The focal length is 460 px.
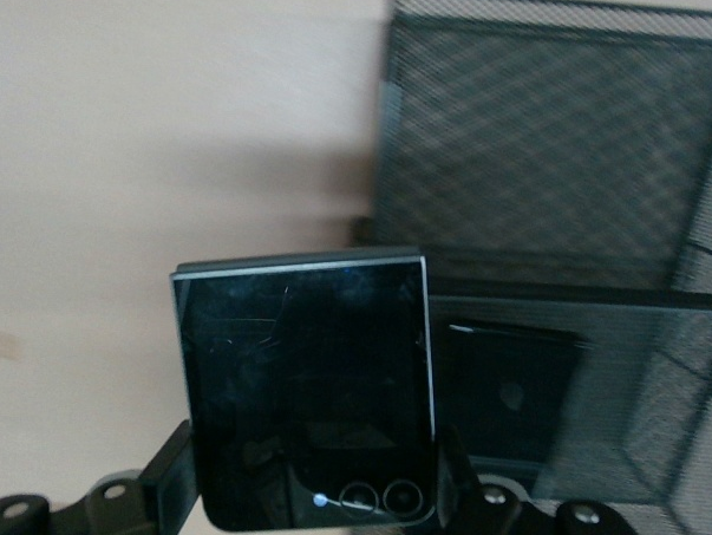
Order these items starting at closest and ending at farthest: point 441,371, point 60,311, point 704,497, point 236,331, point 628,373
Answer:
point 236,331, point 441,371, point 704,497, point 60,311, point 628,373

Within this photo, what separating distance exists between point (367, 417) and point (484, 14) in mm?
273

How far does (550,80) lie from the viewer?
1.017 ft

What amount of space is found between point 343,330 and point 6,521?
0.090 m

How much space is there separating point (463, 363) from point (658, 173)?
0.230m

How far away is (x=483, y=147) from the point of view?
1.058 ft

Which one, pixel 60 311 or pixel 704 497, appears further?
pixel 60 311

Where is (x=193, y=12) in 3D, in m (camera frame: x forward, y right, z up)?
(0.294, -0.105, 0.165)

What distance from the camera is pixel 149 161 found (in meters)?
0.321

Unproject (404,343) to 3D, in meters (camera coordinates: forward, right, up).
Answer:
(0.138, 0.015, -0.023)

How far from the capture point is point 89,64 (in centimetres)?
30.1

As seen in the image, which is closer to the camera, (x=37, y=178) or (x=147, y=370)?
(x=37, y=178)

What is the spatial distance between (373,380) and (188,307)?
2.38 inches

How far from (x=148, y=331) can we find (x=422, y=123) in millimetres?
263

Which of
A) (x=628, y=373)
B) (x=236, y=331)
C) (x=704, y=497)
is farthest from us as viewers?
(x=628, y=373)

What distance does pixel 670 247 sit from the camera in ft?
1.136

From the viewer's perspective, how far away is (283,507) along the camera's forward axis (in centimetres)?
14.3

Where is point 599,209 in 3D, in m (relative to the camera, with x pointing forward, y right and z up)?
(0.337, 0.180, 0.043)

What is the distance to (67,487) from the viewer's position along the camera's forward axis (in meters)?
0.407

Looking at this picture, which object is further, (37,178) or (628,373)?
(628,373)

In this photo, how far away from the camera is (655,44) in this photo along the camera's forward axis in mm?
305

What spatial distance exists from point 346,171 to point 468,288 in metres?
0.157

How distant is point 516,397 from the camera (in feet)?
0.741
